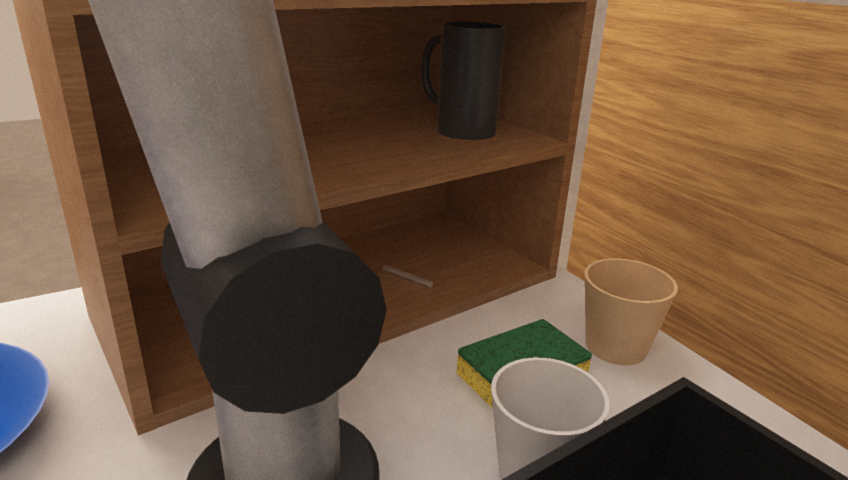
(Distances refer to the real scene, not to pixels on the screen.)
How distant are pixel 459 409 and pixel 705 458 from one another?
189 mm

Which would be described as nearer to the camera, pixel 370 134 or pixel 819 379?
pixel 370 134

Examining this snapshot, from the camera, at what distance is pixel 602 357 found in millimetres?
581

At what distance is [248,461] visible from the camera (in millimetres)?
352

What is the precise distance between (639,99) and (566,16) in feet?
1.027

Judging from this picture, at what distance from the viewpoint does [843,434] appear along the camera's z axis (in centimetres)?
70.9

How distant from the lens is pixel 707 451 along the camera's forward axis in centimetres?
41.7

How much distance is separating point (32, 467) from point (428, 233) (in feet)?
1.601

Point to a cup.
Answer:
(622, 318)

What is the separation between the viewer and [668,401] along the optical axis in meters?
0.411

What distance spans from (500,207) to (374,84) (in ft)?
0.701

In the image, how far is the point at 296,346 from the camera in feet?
0.995

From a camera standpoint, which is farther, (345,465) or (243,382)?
(345,465)

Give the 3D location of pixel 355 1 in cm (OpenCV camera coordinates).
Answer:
(-5.0, -17.5, 44.6)

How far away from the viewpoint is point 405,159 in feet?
1.896

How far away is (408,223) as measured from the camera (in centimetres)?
82.0

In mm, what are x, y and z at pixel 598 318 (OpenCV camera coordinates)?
(162, 73, 564)

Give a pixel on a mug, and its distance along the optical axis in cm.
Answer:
[466, 78], 61.8 cm

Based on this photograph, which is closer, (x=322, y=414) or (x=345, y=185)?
(x=322, y=414)
